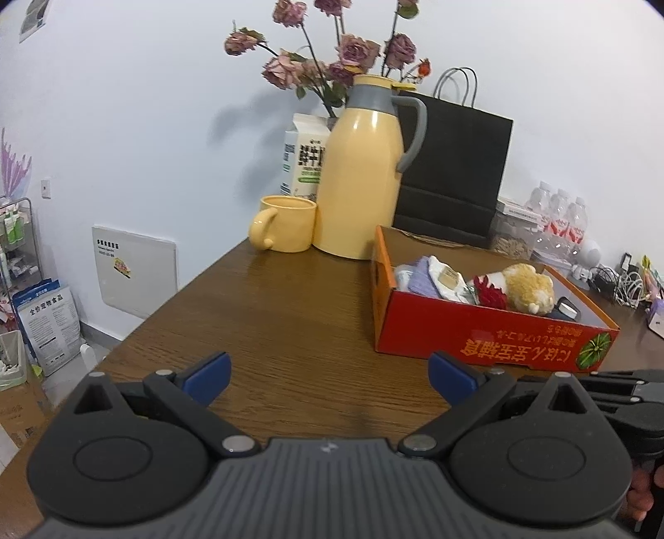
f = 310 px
Q: Which is closest to the camera between the yellow mug at (286,224) and the black paper bag at (452,174)?
A: The yellow mug
Q: The red cardboard box at (477,332) and the yellow thermos jug at (361,178): which one is nearer to the camera?
A: The red cardboard box
Q: Depth to the spot at pixel (213,137), please. Report lengths in cm.
A: 73.5cm
Q: camera-to-spot at pixel (326,247) minus camera-to-spot at pixel (195,467)? Report lengths in cm.
A: 48.0cm
